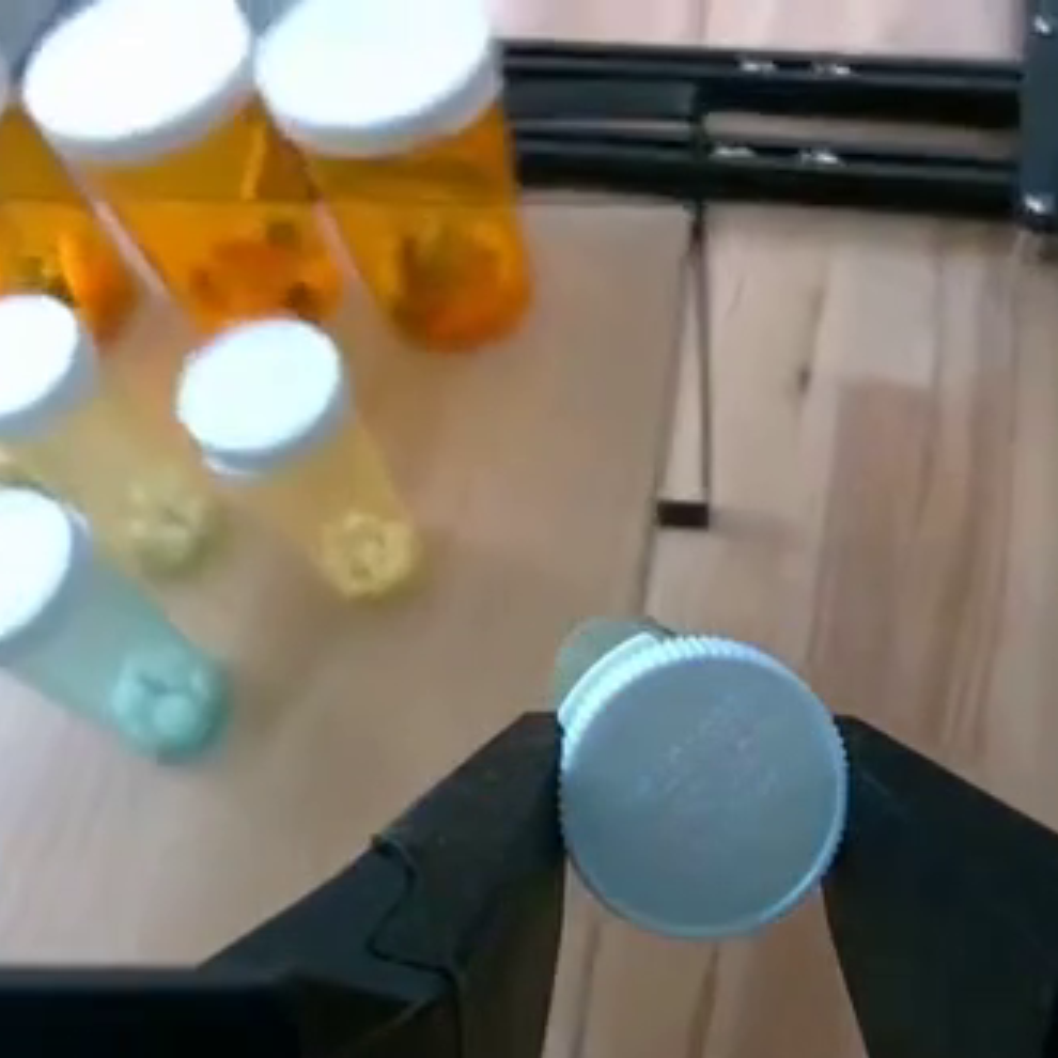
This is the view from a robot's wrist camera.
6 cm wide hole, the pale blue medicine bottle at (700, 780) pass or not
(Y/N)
Y
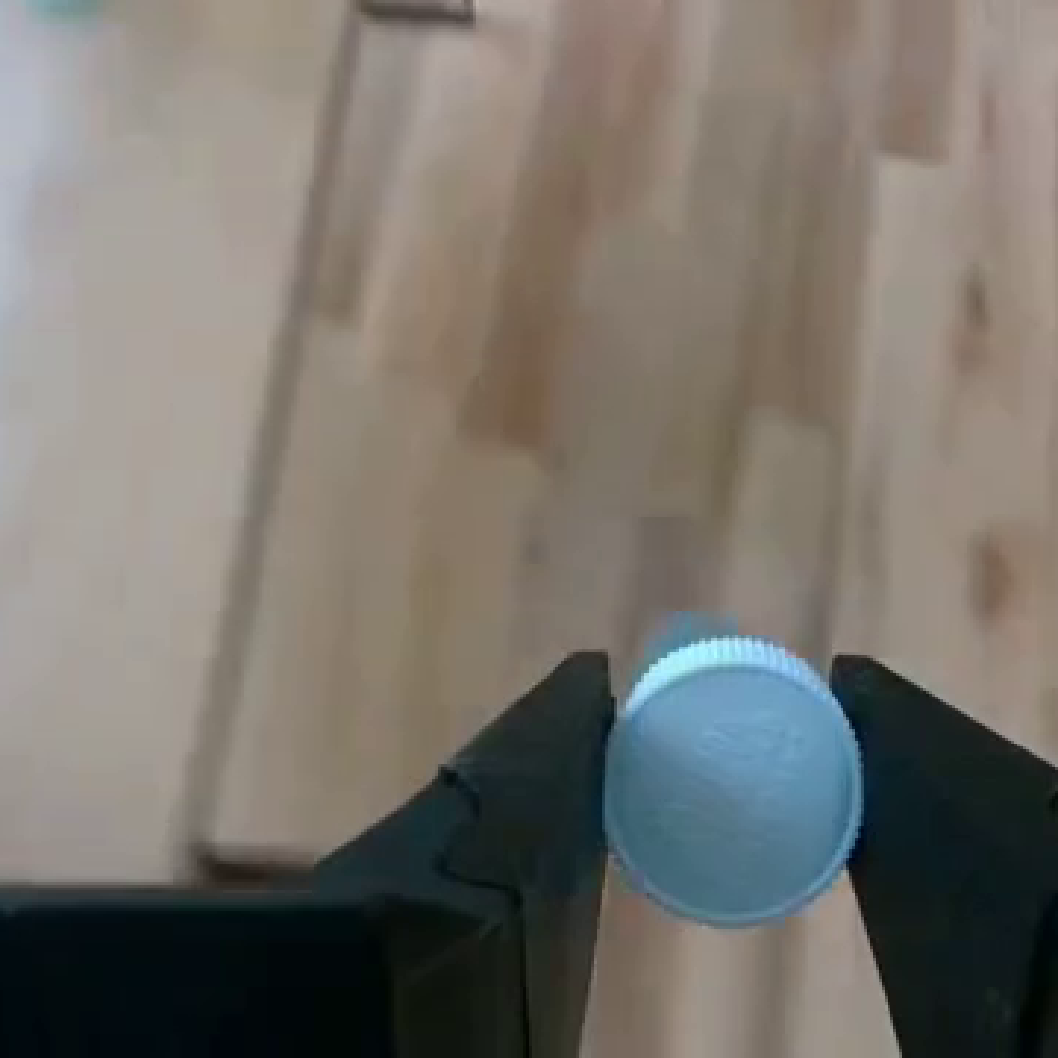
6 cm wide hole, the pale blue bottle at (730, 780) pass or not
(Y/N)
Y
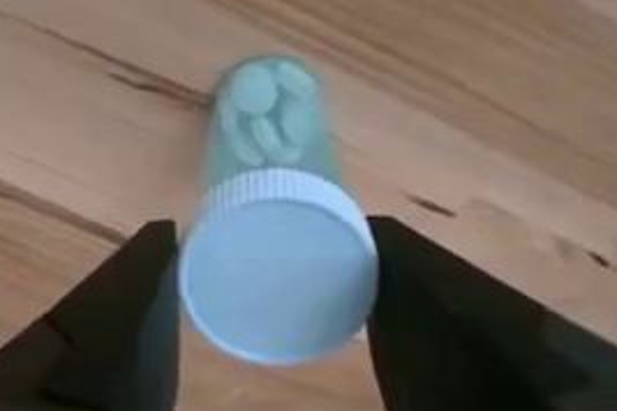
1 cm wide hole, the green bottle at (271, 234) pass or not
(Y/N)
N
